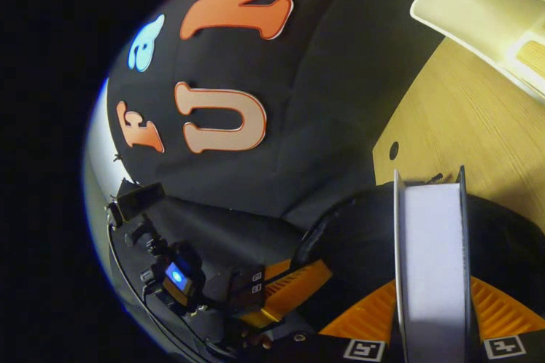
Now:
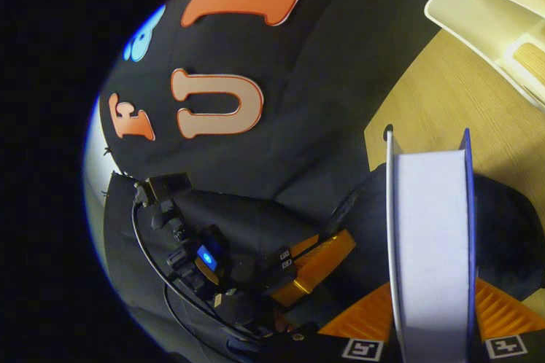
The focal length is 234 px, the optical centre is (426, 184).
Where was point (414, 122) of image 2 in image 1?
[419, 139]
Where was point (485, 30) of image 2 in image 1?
[482, 30]
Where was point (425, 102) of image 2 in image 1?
[430, 116]
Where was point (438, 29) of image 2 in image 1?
[439, 37]
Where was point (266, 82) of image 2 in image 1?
[267, 98]
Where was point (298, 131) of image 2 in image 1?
[304, 149]
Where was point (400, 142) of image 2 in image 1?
[406, 160]
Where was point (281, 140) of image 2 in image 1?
[287, 158]
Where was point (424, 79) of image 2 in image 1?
[428, 92]
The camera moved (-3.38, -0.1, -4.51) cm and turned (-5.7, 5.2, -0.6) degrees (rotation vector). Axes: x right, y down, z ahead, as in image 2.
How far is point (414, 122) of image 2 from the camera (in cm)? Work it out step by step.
Match in image 1: (419, 139)
Lens distortion: too large to triangulate
Estimated depth ≈ 56.4 cm
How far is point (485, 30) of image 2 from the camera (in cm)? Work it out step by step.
Match in image 1: (482, 30)
Lens distortion: too large to triangulate
Estimated depth ≈ 29.2 cm
